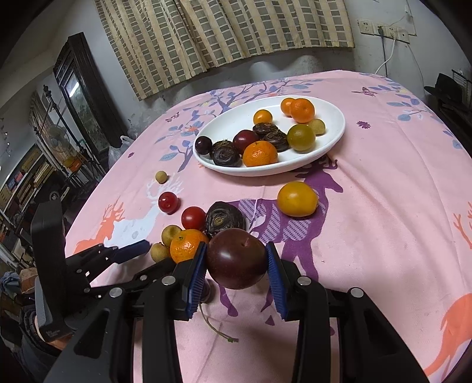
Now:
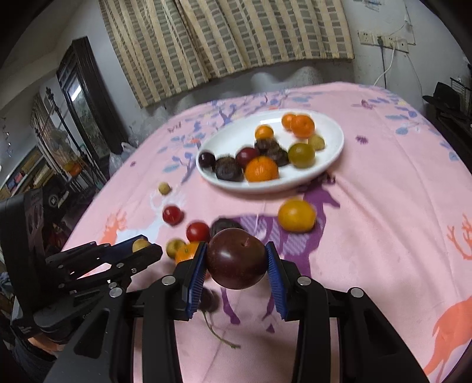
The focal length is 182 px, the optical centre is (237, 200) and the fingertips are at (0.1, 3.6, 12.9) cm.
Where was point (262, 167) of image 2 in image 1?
[261, 151]
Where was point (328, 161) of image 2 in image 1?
[329, 144]
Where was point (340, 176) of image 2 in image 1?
[342, 160]
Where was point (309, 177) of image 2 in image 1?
[309, 159]
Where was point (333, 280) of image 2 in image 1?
[336, 268]
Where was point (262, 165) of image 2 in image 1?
[260, 149]
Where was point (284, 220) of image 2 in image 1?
[284, 204]
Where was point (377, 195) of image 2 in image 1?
[380, 180]
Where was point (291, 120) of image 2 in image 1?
[290, 105]
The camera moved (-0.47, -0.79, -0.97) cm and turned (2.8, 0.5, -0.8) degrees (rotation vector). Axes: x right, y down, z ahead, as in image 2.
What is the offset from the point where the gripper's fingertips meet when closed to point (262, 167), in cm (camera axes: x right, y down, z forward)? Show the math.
Match in image 1: (261, 151)
Lens distortion: small
With the camera's turn undone = (261, 151) rotated by (-2.8, -0.5, 0.8) degrees = (260, 161)
Disparity in y = 161 - 167 = -6 px, too small to triangulate
Depth by eye ≈ 22.3 cm
Right of the camera ≈ 3.2 cm
Down from the camera ≈ -4.2 cm
Offset = (right, down, depth) - fingertips = (3.2, -4.2, 22.3) - (0.1, 3.6, 12.9) = (3.1, -7.8, 9.4) cm
Would the fingertips close on that exact spot? no
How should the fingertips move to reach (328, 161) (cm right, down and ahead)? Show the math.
Match in image 1: (329, 144)
Lens distortion: too large to triangulate
Depth by eye ≈ 19.9 cm
Right of the camera ≈ 11.2 cm
Down from the camera ≈ -4.8 cm
Offset = (right, down, depth) - fingertips = (11.2, -4.8, 19.9) - (0.1, 3.6, 12.9) = (11.1, -8.4, 7.0) cm
Would the fingertips close on that exact spot? no
